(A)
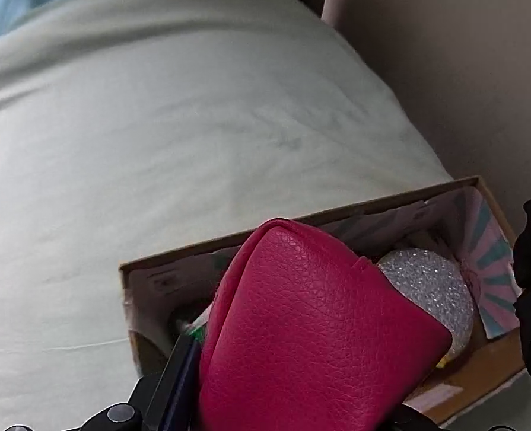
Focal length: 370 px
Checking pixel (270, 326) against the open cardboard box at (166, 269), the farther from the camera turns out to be the open cardboard box at (166, 269).
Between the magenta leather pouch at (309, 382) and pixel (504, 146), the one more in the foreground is the magenta leather pouch at (309, 382).
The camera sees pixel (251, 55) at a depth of forty-eight centimetres.
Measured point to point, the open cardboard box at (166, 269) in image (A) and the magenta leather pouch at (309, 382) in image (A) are seventeen centimetres apart.
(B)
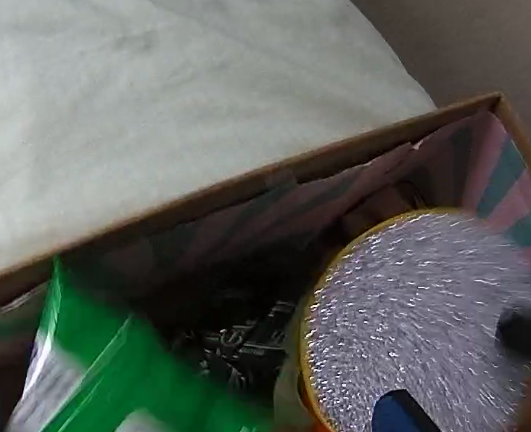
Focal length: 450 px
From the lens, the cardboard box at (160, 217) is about thirteen centimetres away.
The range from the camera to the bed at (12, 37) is twenty-three centimetres.
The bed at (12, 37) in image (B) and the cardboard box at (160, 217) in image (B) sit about nineteen centimetres from each other.
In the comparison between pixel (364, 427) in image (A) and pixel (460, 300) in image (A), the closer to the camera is pixel (364, 427) in image (A).
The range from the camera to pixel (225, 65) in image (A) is forty-six centimetres.
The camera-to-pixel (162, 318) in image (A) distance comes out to twenty-five centimetres.
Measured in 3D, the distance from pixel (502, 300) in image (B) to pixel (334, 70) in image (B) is nineteen centimetres.
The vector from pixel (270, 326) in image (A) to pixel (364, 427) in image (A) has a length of three centimetres.
